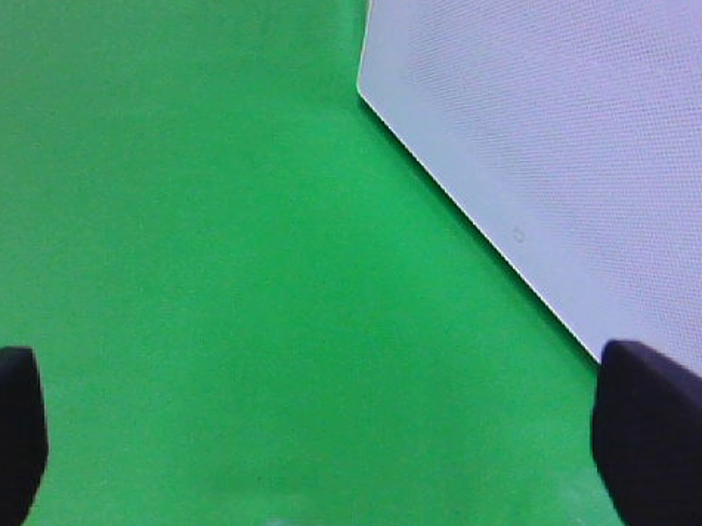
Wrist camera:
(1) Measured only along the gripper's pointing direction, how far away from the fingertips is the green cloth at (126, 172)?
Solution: 36.4 cm from the fingertips.
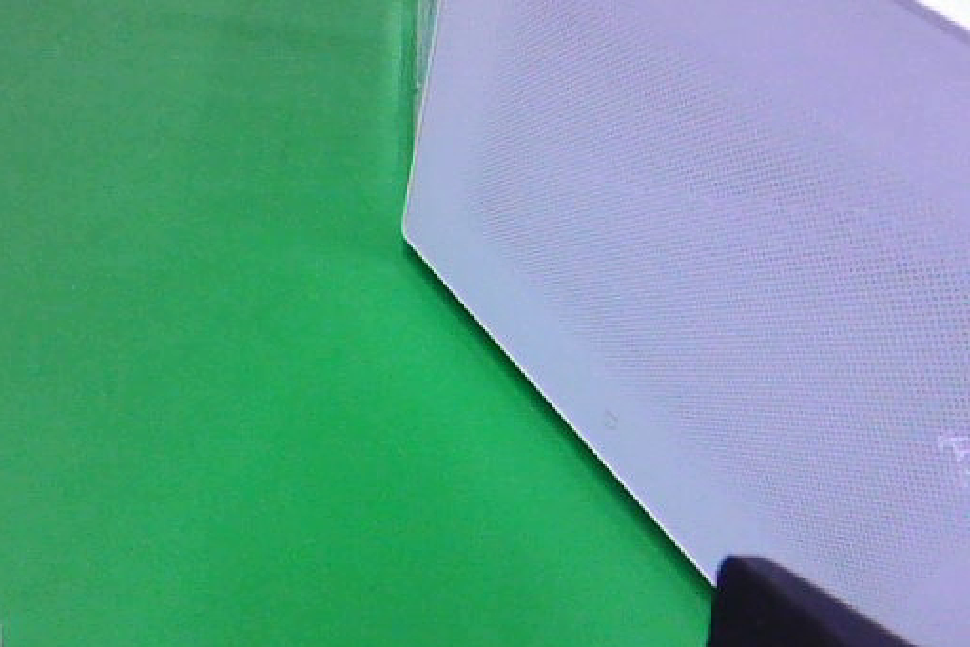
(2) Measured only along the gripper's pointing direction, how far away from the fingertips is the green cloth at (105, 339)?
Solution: 36.3 cm from the fingertips.
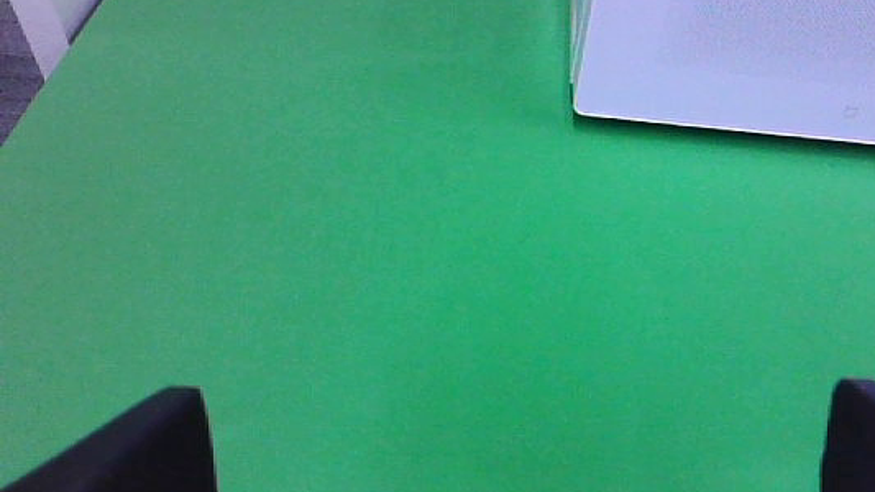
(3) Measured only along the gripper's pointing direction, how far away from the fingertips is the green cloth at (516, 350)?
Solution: 27.3 cm from the fingertips.
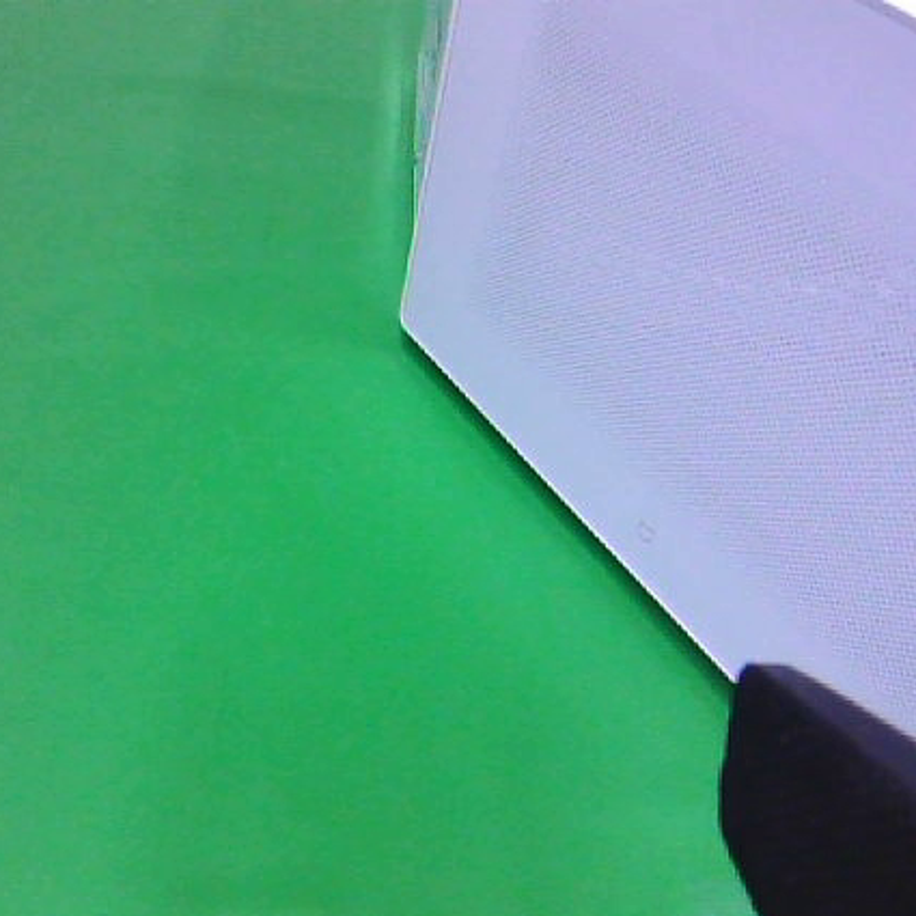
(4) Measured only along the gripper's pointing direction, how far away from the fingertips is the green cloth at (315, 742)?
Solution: 24.2 cm from the fingertips.
